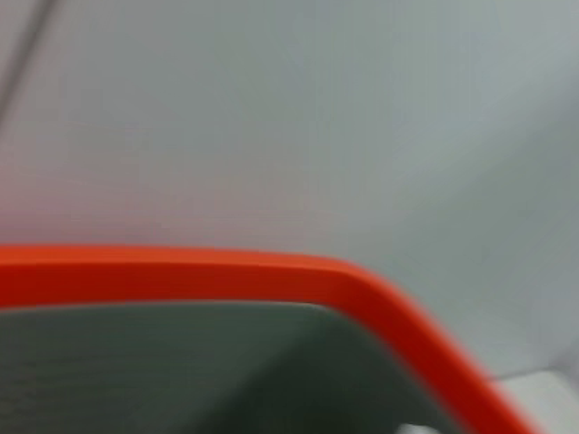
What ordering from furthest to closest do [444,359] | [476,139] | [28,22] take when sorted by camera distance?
[476,139], [444,359], [28,22]

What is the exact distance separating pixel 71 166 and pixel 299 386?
188mm

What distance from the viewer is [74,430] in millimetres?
394

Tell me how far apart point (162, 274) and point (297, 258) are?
8.5 cm

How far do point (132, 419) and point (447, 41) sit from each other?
0.24 metres

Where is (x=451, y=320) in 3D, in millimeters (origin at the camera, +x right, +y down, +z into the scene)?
(129, 83, 680)

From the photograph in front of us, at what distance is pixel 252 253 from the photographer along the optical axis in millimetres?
391

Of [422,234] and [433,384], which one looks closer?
[433,384]

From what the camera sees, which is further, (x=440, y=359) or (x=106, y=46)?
(x=440, y=359)

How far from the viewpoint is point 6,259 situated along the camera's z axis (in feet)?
0.98

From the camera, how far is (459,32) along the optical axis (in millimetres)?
406

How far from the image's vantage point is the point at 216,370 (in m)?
0.43

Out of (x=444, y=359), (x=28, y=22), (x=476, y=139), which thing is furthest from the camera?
(x=476, y=139)

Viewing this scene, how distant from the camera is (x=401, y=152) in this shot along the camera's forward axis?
0.45 m

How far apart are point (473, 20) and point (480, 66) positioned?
0.04 meters

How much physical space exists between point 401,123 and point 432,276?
0.626 feet

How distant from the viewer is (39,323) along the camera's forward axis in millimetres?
326

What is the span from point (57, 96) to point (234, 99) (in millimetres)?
78

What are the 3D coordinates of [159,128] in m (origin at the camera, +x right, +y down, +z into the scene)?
(-0.051, -0.035, 0.332)

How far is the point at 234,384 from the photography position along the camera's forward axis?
0.45 metres

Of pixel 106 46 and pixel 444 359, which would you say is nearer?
pixel 106 46

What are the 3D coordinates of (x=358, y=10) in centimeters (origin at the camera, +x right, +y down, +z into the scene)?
(2.9, -8.6, 35.1)

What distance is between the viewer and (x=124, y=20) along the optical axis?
0.28 metres
